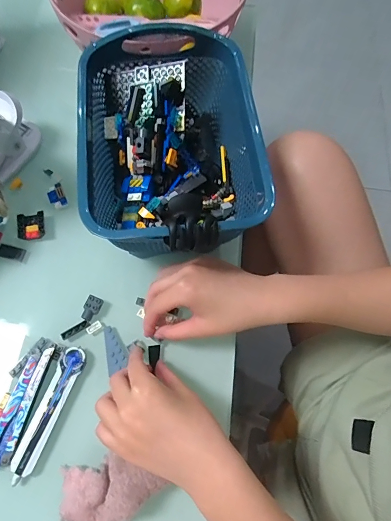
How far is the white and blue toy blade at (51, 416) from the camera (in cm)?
33.6
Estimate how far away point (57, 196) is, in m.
0.425
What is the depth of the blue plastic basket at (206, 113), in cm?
37.5
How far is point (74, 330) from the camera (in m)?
0.367
